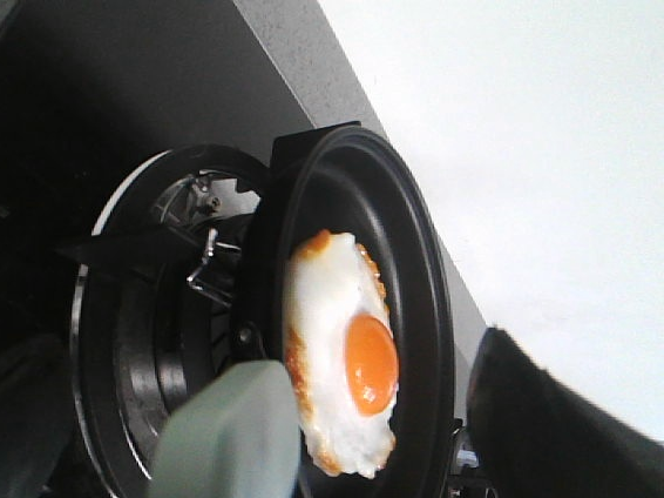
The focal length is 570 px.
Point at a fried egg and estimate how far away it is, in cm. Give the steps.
Pixel: (339, 347)
Edges: (317, 234), (363, 476)
Span in pixels = sqrt((363 - 317)^2 + (476 - 234)^2) = 246 px
Actual span: about 10.1 cm
Distance = focal length * actual span / span in pixels = 570 * 10.1 / 246 = 23.4 cm
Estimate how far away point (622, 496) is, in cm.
7.0
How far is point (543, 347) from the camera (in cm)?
82.1
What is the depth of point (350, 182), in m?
0.260
